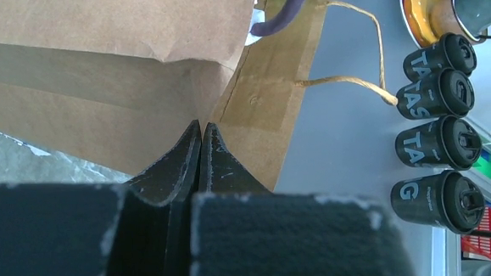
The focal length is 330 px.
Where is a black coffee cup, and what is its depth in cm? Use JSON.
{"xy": [446, 199], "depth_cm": 46.9}
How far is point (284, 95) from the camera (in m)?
0.225
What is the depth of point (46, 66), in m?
0.145
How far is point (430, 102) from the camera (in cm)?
57.0
